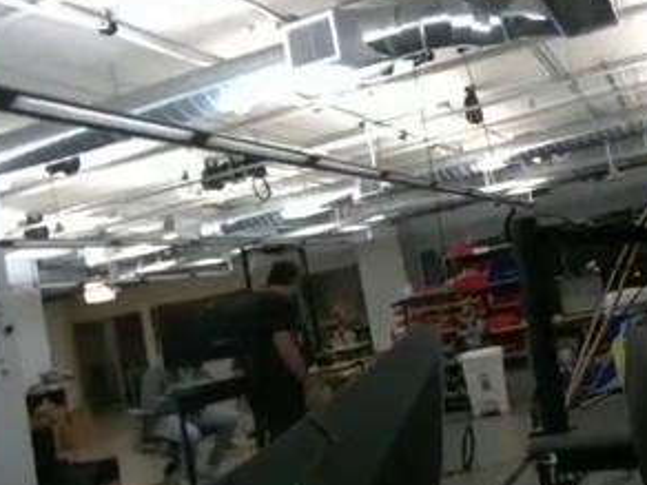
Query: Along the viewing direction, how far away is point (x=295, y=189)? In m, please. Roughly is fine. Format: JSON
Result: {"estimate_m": 5.30}
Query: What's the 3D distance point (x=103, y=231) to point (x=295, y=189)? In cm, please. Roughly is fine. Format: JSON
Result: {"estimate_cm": 138}
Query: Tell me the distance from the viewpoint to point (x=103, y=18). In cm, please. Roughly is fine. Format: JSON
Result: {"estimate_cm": 363}
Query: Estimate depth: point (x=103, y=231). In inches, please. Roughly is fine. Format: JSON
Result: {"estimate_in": 215}
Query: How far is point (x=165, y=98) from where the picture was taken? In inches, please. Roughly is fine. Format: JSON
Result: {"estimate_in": 160}
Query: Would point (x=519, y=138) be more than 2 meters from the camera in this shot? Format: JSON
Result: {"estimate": true}
